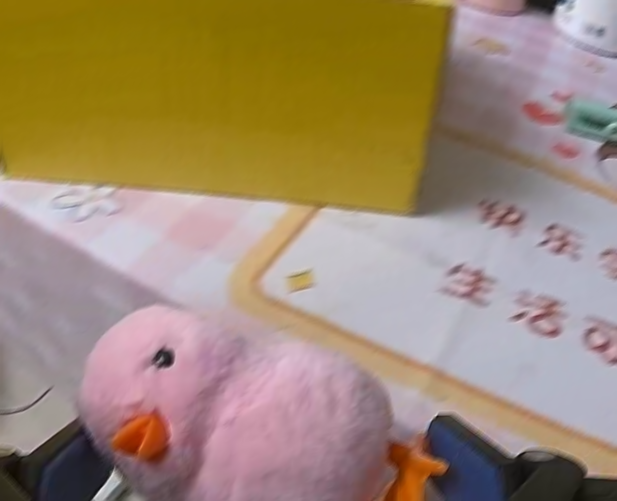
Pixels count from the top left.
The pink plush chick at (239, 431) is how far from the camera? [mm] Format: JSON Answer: {"answer_mm": 105}
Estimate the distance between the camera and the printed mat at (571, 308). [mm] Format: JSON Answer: {"answer_mm": 283}
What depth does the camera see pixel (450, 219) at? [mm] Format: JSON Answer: {"answer_mm": 325}
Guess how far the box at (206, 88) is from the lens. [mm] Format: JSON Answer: {"answer_mm": 279}
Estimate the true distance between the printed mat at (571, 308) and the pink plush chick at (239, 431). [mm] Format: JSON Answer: {"answer_mm": 229}
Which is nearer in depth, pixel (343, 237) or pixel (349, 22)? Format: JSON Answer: {"answer": "pixel (349, 22)"}
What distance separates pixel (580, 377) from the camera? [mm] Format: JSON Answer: {"answer_mm": 251}
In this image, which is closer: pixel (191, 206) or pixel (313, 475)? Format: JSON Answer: {"answer": "pixel (313, 475)"}
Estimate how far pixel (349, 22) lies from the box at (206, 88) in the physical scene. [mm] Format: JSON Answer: {"answer_mm": 75}
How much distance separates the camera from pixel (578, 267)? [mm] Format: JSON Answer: {"answer_mm": 306}
